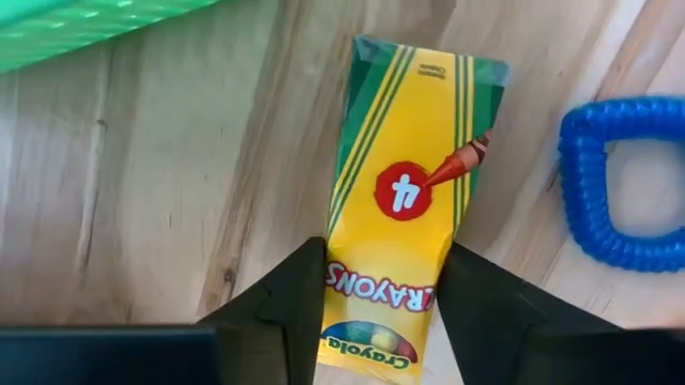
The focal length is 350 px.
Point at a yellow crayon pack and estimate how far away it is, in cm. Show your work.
Position in the image: (424, 92)
Edge pixels: (331, 201), (457, 224)
Apparent size = sqrt((457 - 331)^2 + (224 - 201)^2) = 128 px
Real size: about 3.2 cm
Distance = focal length * real size / apparent size = 350 * 3.2 / 128 = 8.8 cm
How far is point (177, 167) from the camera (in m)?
0.104
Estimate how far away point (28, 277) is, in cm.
12.0
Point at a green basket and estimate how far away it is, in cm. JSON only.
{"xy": [48, 27], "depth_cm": 6.7}
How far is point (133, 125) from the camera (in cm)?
10.1
